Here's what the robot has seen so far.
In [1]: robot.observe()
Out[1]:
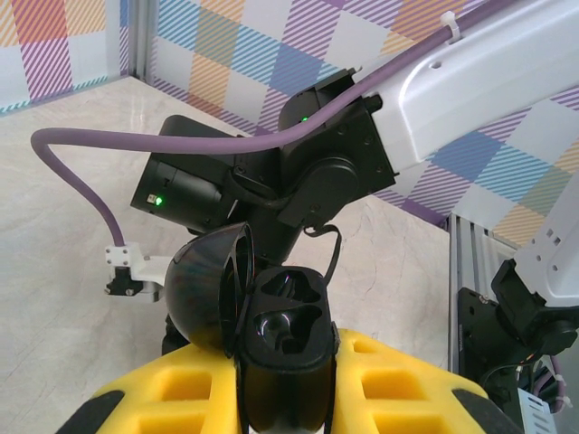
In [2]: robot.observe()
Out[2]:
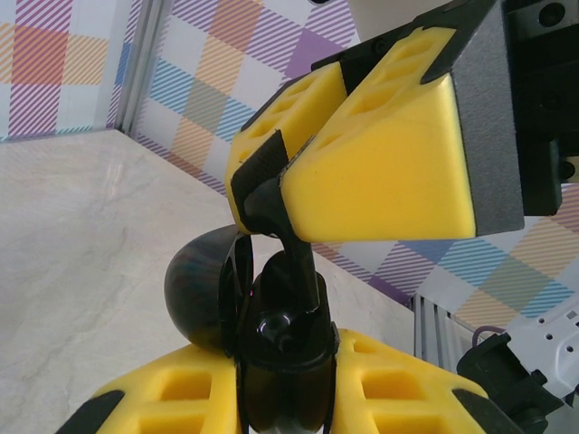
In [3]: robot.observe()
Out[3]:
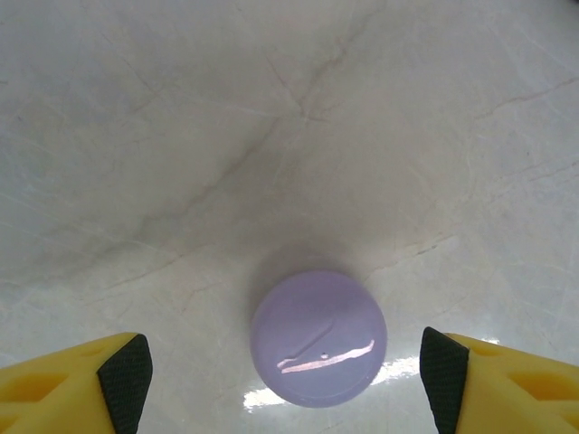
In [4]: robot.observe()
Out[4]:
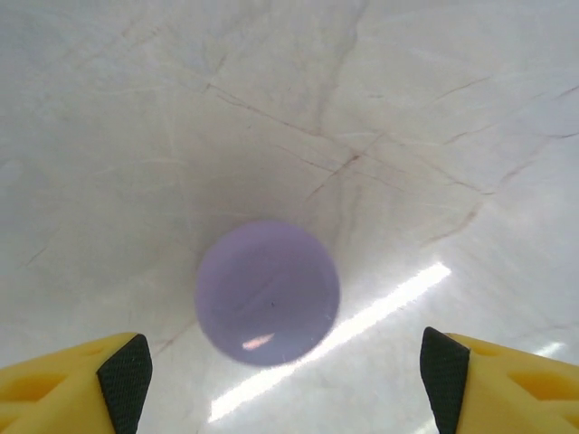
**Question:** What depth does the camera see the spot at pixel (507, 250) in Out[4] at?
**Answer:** around 14.6 centimetres

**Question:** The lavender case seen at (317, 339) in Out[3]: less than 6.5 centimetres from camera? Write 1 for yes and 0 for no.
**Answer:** 0

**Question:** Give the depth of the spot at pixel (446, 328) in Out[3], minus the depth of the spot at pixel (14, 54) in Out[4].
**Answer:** 3.3 centimetres

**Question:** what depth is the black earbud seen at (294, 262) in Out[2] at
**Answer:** around 7.8 centimetres

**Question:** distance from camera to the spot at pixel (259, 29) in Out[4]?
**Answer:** around 12.2 centimetres

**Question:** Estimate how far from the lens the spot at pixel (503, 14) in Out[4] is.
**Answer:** around 13.5 centimetres

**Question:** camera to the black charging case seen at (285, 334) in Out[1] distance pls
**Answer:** around 8.1 centimetres

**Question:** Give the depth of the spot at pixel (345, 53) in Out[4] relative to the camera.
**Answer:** around 12.7 centimetres

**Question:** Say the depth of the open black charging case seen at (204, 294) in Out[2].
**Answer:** around 6.8 centimetres

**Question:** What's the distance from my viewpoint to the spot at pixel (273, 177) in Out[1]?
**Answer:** around 24.3 centimetres

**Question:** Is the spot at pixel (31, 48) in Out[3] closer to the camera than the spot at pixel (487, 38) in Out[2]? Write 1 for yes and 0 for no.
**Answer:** 0

